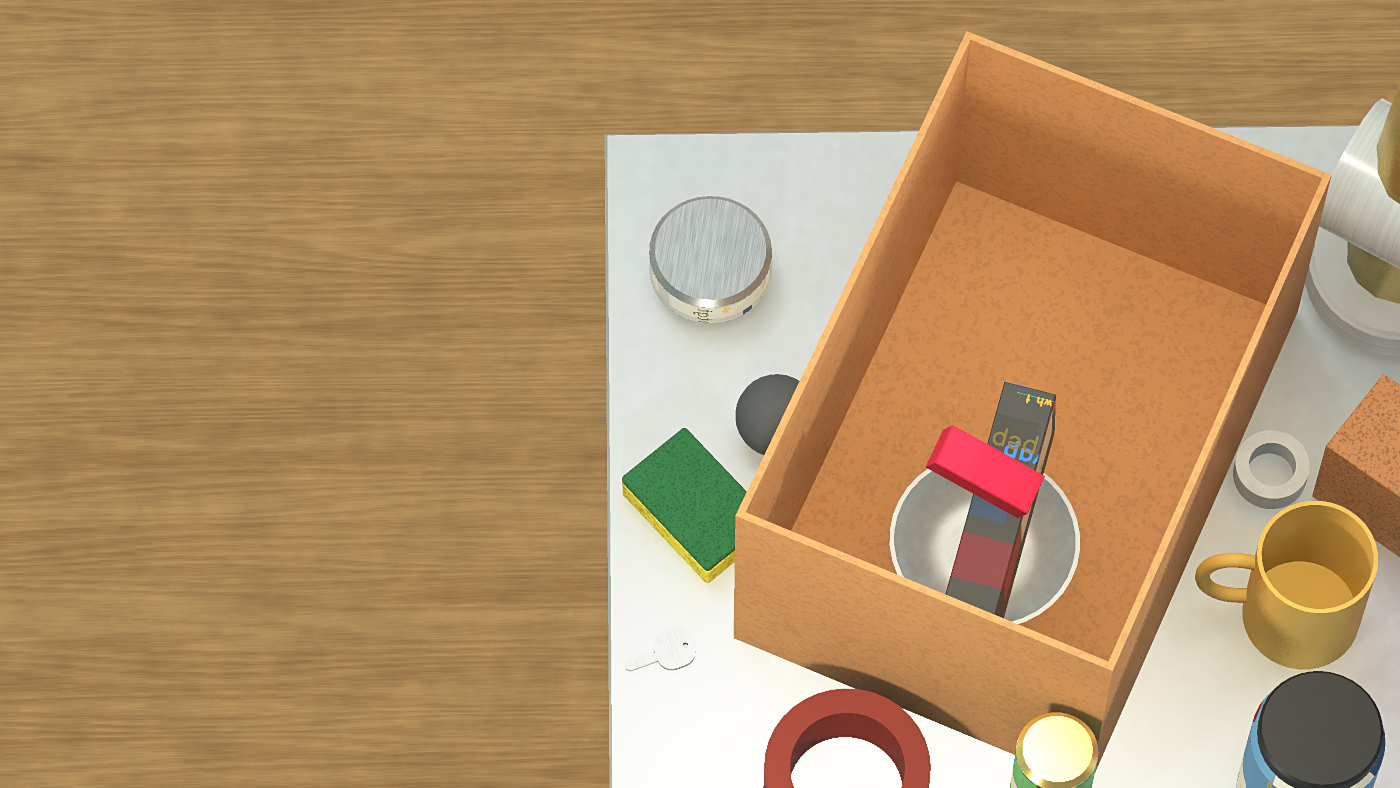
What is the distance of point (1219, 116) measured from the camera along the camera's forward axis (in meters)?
4.58

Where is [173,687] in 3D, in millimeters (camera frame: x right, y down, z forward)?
(-427, 238, 4379)

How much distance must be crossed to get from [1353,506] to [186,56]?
1349 mm

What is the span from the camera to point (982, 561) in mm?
3530

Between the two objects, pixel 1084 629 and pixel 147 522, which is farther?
pixel 147 522

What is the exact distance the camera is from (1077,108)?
11.811 ft

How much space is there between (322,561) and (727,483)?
83.5 cm

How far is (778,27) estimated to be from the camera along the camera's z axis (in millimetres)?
4618

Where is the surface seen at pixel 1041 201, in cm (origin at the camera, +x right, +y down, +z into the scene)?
(23.7, -13.4, 374.8)

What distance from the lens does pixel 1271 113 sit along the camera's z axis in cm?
458.5

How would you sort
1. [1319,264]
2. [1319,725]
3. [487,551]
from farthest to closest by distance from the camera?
[487,551] > [1319,264] > [1319,725]

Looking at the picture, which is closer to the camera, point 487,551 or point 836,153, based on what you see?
point 836,153

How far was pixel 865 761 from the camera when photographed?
361.0 centimetres

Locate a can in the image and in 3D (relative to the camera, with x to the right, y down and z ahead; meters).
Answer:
[710, 259], at (0.007, -0.093, 3.718)

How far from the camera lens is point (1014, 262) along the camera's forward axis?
3.75 meters

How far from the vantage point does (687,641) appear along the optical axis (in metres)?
3.64

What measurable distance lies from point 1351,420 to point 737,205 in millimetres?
454

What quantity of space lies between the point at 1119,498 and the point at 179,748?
1.00 m

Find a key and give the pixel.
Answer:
(668, 652)
